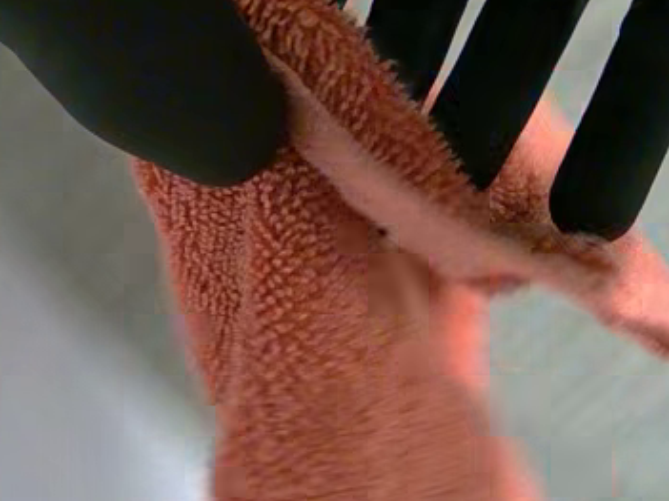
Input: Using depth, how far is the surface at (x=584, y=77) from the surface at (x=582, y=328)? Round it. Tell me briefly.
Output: Estimated: 17 cm.
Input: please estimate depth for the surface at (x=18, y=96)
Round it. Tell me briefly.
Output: It's about 67 cm away.
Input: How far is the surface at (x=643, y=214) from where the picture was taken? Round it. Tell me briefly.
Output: The camera is 46 cm from the surface at (x=643, y=214).
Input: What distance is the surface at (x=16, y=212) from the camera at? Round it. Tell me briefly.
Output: Roughly 66 cm from the viewpoint.
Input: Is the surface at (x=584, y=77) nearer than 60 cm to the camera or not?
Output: yep
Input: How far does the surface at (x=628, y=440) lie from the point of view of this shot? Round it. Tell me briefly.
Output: Depth: 46 cm.
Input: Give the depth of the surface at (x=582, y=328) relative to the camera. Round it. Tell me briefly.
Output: Depth: 47 cm.
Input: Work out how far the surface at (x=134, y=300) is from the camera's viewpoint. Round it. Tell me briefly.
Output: The camera is 60 cm from the surface at (x=134, y=300).
